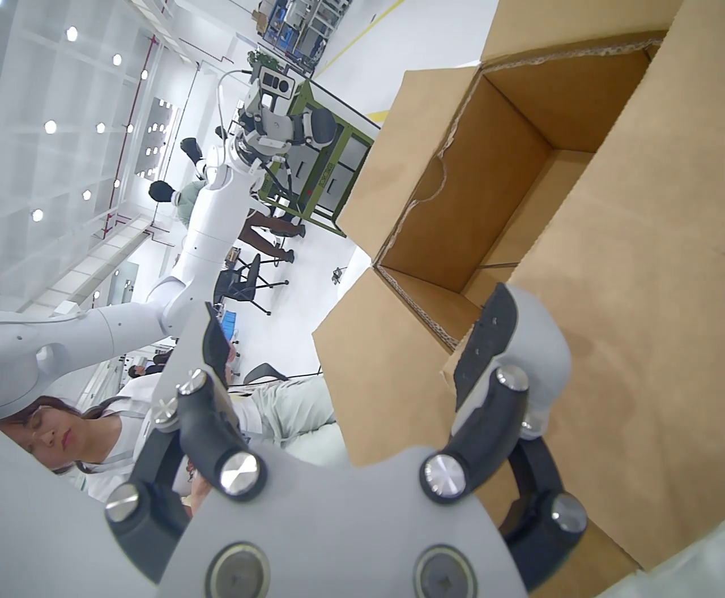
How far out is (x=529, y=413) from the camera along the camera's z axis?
0.240ft

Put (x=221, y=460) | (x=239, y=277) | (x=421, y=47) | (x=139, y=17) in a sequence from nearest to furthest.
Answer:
(x=221, y=460), (x=421, y=47), (x=239, y=277), (x=139, y=17)

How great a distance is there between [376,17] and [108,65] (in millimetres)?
5131

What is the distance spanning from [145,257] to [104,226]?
1.17 meters

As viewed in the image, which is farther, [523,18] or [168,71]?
[168,71]

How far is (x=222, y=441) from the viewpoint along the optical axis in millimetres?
62

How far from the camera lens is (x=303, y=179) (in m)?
1.86

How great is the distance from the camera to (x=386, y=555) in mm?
46

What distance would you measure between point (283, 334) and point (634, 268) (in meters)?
2.78

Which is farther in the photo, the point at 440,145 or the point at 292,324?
the point at 292,324

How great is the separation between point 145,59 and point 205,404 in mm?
8251

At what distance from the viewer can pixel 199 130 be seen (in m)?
5.44

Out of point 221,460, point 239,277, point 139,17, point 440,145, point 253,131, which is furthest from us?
point 139,17

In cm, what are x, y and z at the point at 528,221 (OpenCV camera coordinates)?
(21.8, -7.9, 32.6)

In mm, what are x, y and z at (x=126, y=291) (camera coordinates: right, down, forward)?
(-4398, 140, 5051)

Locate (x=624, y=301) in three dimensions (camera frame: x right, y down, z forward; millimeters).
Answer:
(104, 7, 96)

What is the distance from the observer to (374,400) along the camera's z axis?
23.0 cm

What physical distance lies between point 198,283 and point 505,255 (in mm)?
536

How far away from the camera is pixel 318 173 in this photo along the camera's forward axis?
1.73 meters

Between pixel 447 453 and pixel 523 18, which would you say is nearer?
pixel 447 453

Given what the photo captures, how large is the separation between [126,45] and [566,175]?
7.85 metres

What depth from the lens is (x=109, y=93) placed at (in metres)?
4.74

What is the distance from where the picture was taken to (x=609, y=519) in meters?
0.10
